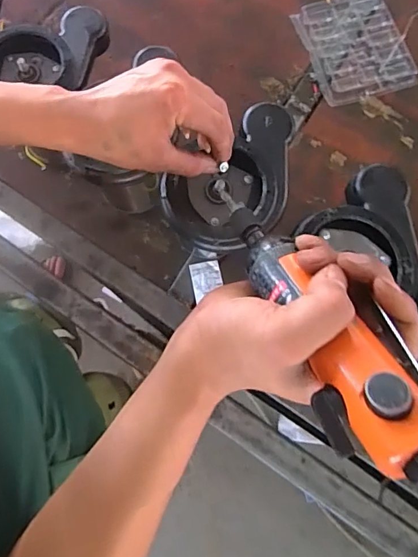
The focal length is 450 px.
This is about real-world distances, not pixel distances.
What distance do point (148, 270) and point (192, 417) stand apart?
0.35 m

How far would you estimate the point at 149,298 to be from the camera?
614 millimetres

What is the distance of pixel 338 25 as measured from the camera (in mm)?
659

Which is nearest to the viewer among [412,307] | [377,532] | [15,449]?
[412,307]

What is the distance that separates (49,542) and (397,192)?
0.40 metres

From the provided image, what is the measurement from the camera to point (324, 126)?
65.5cm

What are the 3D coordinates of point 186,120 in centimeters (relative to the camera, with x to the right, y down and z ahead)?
(-1.7, -11.4, 30.6)

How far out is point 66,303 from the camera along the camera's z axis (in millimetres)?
602

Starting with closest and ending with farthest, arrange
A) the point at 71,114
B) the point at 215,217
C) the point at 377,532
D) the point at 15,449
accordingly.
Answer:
the point at 71,114
the point at 15,449
the point at 215,217
the point at 377,532

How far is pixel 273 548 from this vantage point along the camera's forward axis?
1402 mm

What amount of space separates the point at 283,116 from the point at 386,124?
0.28m

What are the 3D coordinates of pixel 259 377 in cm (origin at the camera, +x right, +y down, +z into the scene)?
(2.5, 4.8, 26.1)

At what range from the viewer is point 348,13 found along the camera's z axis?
0.66 m

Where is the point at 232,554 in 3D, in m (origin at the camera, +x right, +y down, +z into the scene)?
(0.048, 0.698, 1.412)

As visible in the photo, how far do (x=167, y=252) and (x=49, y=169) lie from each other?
0.678 feet

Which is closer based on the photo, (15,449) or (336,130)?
(15,449)

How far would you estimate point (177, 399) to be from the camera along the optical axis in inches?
11.23

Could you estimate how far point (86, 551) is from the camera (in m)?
0.30

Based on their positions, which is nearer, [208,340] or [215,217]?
[208,340]

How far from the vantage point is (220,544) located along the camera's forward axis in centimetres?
141.7

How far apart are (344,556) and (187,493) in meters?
0.42

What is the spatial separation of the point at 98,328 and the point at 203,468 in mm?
950

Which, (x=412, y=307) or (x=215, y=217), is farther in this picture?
(x=215, y=217)
